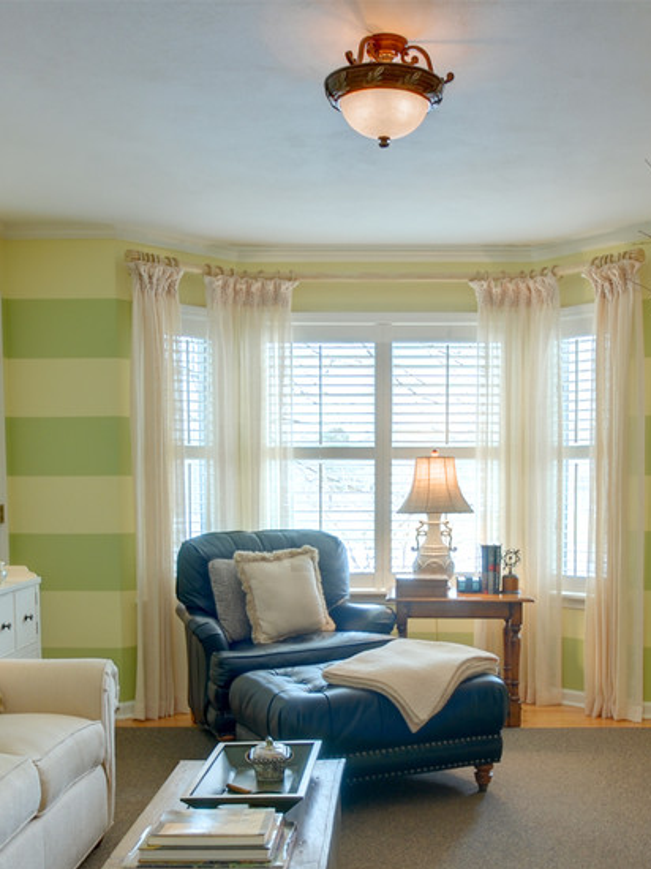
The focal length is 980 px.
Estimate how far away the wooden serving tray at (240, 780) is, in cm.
251.8
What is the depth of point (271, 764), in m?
2.504
